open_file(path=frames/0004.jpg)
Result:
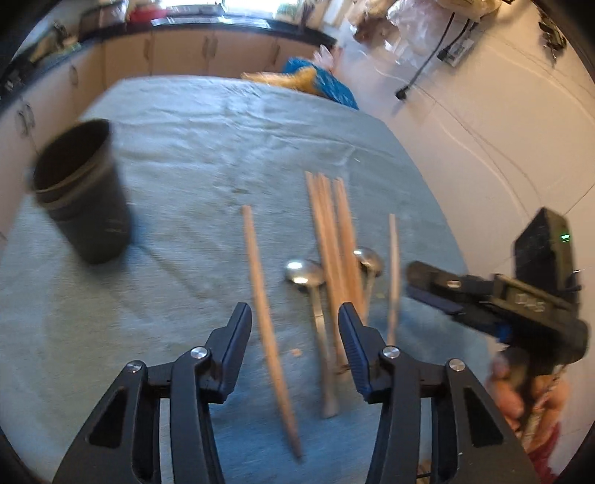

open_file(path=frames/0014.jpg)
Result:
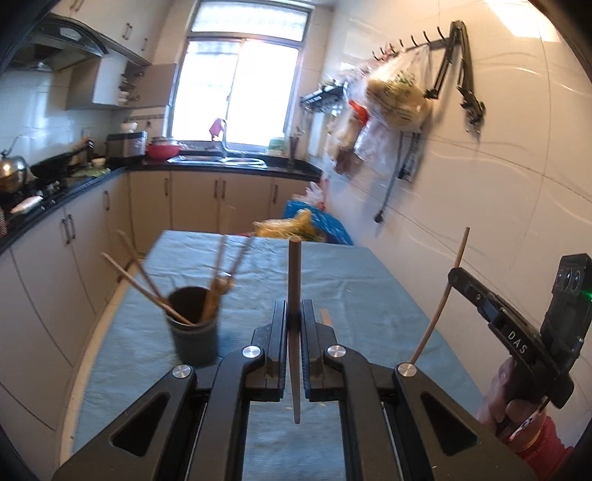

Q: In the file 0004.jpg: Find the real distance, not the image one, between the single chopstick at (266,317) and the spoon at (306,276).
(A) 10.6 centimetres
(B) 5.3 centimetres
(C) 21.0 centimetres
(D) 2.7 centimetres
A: (B) 5.3 centimetres
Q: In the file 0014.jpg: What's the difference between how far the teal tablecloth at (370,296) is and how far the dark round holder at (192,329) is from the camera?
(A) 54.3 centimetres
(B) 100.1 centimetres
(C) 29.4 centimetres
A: (C) 29.4 centimetres
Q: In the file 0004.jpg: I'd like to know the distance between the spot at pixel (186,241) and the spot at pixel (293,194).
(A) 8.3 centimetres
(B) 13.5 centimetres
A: (B) 13.5 centimetres
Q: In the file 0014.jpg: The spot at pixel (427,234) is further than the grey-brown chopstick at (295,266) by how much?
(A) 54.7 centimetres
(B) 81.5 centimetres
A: (A) 54.7 centimetres
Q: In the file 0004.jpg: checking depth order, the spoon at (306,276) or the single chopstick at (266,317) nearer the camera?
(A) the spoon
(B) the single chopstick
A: (B) the single chopstick
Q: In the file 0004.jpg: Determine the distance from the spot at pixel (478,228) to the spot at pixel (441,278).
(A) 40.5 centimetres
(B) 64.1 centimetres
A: (A) 40.5 centimetres
